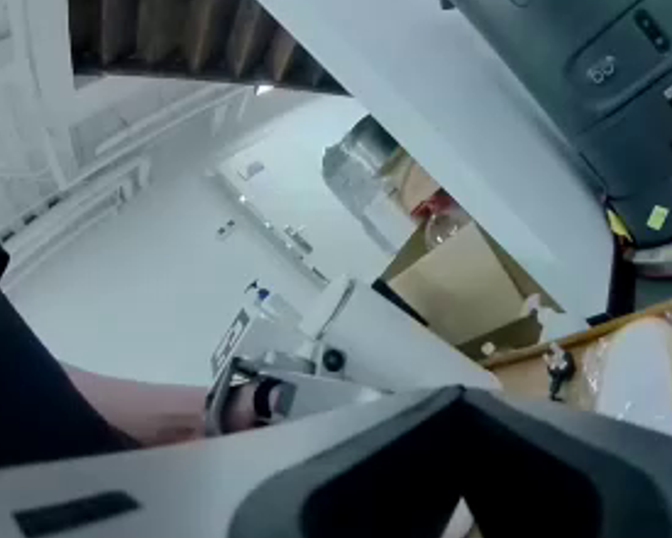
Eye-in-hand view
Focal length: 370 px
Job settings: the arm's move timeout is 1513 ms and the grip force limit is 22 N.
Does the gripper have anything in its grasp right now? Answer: No, the gripper doesn't appear to be holding anything.
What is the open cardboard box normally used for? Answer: A cardboard box is normally used for storing or carrying things.
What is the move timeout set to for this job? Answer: The move timeout is set to 1513 ms.
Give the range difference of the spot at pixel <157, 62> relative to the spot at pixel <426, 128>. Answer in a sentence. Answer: It's 1.34m deeper.
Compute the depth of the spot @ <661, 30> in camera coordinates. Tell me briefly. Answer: About 0.37m from the camera.
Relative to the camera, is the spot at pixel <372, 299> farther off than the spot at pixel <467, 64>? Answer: No.
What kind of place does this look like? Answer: An indoor room with white walls
